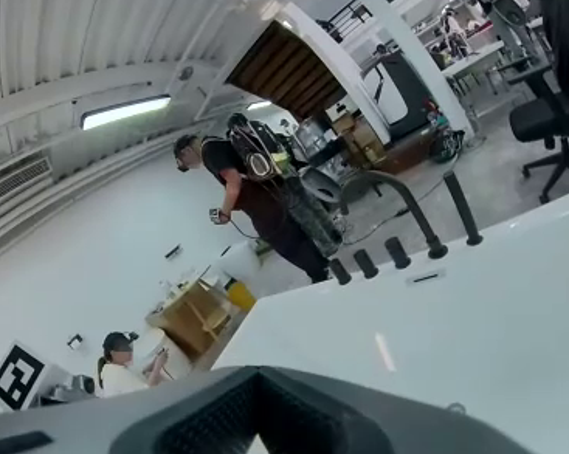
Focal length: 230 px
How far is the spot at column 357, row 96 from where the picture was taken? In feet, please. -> 8ft
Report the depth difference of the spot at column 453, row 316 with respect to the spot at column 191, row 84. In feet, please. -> -7ft
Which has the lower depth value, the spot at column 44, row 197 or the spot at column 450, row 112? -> the spot at column 44, row 197
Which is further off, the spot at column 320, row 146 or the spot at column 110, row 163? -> the spot at column 320, row 146
